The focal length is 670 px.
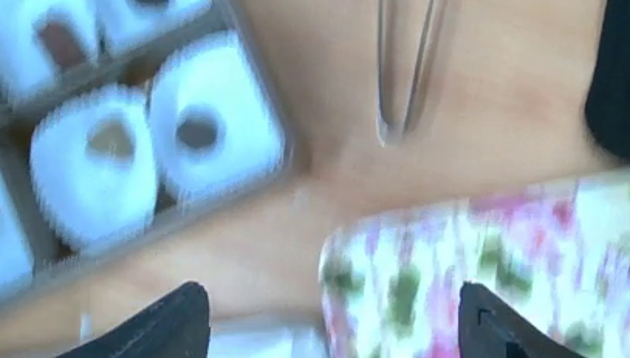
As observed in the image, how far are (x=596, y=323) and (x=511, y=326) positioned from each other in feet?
0.933

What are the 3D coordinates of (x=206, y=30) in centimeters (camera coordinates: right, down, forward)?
(-6.3, -8.8, 40.5)

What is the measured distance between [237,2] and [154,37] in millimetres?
56

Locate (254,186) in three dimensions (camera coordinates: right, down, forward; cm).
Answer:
(-3.1, 0.4, 35.6)

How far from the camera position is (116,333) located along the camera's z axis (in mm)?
109

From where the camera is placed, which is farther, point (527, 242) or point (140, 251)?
point (140, 251)

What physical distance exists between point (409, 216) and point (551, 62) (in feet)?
0.398

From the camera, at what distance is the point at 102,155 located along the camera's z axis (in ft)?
1.386

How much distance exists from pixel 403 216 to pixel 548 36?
134 millimetres

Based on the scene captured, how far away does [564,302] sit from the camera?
1.199 feet

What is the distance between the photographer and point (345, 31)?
1.331 feet

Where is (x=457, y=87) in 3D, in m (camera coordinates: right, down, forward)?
(0.084, -0.053, 0.390)

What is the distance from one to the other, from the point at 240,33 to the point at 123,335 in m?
0.272

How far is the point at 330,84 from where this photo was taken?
1.329ft

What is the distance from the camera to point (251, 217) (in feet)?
1.338

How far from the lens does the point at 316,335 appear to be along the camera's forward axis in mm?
394

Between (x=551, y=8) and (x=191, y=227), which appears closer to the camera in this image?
(x=551, y=8)

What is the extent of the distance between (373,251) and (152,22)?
19.1 cm

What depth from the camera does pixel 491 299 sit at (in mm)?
131

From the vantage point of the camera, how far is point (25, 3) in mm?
432
